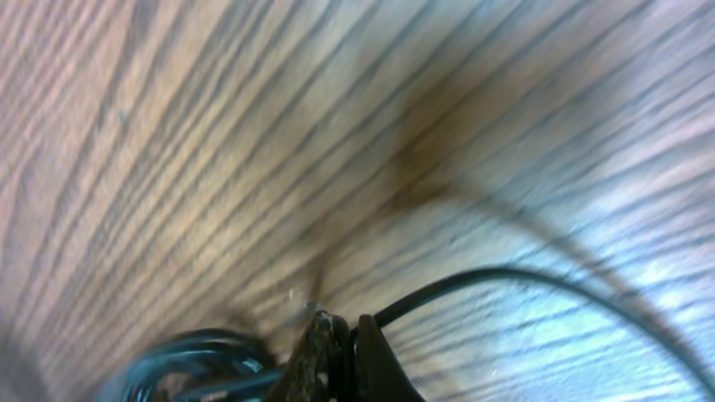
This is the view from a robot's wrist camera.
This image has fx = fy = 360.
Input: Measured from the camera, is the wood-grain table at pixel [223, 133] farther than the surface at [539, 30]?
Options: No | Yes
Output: Yes
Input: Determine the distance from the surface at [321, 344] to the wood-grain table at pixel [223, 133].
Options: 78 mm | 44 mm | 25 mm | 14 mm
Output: 78 mm
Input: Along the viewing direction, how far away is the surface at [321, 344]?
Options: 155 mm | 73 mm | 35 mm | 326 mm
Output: 73 mm
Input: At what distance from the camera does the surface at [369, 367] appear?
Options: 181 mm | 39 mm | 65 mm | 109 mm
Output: 65 mm
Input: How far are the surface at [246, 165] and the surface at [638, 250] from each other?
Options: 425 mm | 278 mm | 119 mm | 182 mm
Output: 119 mm
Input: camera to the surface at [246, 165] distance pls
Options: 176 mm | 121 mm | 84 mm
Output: 121 mm
